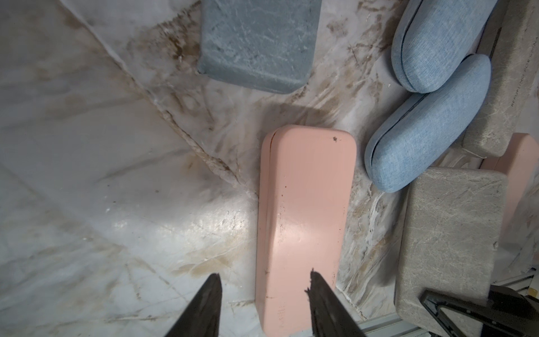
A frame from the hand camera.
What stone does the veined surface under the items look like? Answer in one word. Marble
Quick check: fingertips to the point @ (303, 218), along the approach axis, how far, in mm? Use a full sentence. To be level with the point @ (303, 218), the gripper must still advance 46 mm.
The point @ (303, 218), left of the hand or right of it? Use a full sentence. With respect to the fingers, the point @ (303, 218) is located on the right.
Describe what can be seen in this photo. A long pink case with rounded corners lies in the middle, between the dark tips of a gripper. Around it are a grey-blue block-shaped item, two rounded blue cases and some grey-brown box-like items on the right. They rest on a pale, veined surface, and a black object shows in the bottom right corner.
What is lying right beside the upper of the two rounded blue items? Another rounded blue item lies right beside it.
